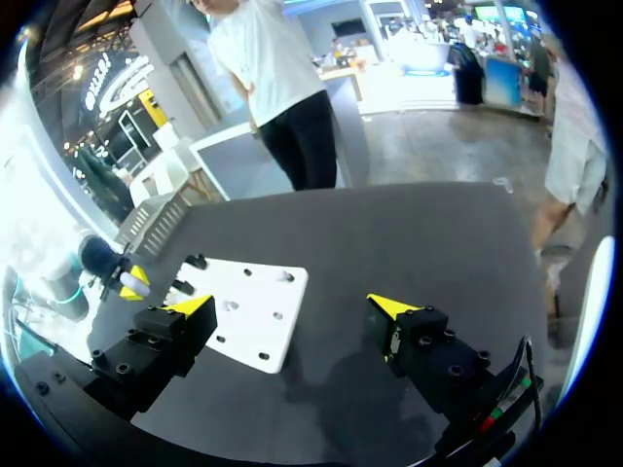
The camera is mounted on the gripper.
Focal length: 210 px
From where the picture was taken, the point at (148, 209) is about 0.719m away.
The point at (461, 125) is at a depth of 1.492m.
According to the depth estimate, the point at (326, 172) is 0.860m from the camera.
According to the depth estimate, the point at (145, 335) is 0.052m from the camera.
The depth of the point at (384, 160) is 1.547m.
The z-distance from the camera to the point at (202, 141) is 1.309m.
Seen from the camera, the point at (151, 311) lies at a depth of 0.064m.
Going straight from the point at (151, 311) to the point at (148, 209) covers 0.890m.
